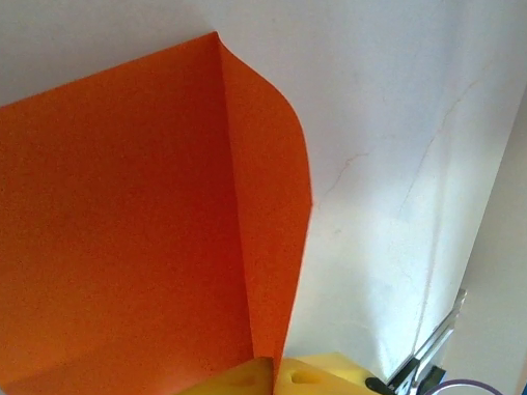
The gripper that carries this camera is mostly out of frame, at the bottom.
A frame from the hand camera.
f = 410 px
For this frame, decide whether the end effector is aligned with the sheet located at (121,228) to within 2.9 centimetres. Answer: No
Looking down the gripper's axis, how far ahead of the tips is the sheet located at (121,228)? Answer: 3.8 centimetres
